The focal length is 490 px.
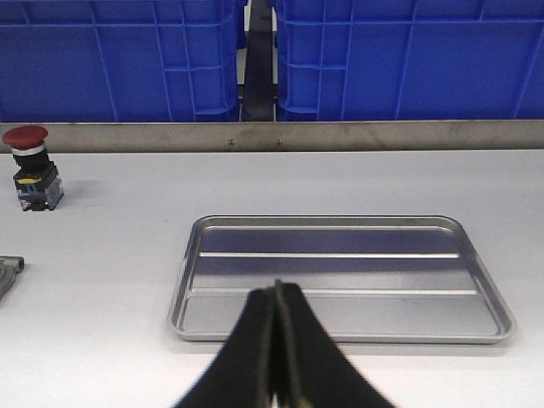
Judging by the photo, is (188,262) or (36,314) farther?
(188,262)

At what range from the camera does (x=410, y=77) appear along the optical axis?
55.4 centimetres

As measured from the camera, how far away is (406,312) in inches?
14.27

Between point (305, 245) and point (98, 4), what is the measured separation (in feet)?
1.063

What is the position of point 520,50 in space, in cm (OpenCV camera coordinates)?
(26.5, -16.4, 53.1)

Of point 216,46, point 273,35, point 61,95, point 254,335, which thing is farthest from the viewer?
point 273,35

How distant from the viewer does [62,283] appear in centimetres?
39.4

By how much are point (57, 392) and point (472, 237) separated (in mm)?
347

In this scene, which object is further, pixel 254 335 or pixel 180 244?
pixel 180 244

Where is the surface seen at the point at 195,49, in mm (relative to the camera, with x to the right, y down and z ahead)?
(-83, -168, 534)

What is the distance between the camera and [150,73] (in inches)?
21.72

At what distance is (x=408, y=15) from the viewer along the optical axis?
0.509 m

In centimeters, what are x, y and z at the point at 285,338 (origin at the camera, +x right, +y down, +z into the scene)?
(0.2, 2.4, 9.0)

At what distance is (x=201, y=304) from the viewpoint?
14.52 inches

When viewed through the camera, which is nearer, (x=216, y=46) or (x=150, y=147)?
(x=216, y=46)

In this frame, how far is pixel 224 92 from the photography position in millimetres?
573

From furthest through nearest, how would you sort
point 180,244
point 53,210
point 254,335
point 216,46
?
point 216,46 → point 53,210 → point 180,244 → point 254,335

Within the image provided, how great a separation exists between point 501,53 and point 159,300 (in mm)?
435

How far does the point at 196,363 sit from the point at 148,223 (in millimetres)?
176

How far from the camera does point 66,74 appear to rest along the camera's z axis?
0.552m

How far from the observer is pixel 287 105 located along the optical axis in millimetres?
583

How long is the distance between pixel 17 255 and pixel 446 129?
1.541 ft

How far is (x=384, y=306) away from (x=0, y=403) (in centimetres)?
25.8
